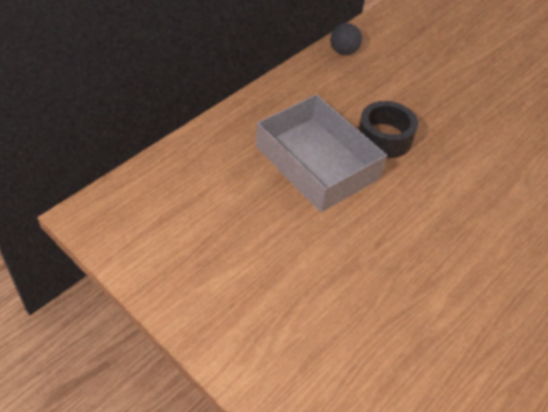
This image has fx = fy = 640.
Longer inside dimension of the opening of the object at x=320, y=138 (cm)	18.4cm
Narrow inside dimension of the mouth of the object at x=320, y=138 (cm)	13.3cm
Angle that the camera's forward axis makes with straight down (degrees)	39 degrees
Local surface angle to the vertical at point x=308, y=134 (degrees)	90 degrees
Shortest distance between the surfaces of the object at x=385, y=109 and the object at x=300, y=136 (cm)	2.5cm
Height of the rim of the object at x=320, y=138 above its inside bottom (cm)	5.9cm
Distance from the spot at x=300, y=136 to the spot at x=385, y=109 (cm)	16.7cm
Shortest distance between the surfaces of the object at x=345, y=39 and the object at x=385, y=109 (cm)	18.0cm
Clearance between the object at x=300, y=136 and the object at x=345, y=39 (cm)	19.1cm
